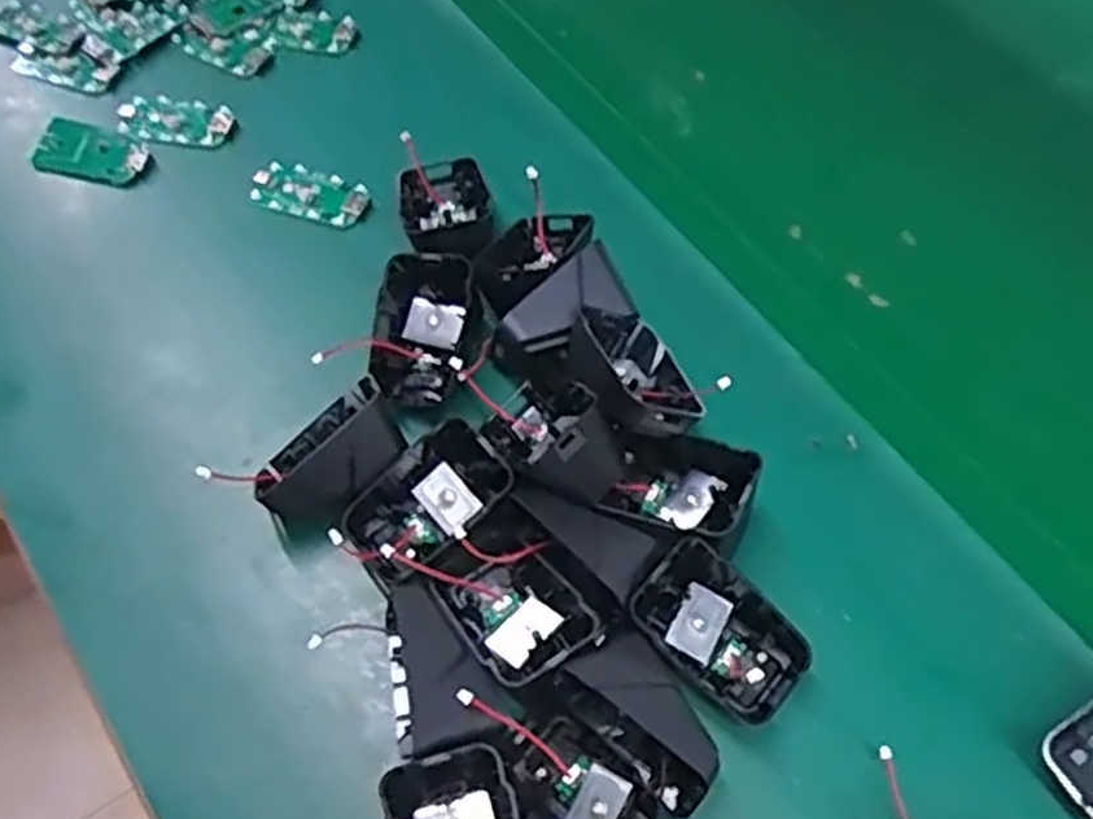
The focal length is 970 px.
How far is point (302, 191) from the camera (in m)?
0.518
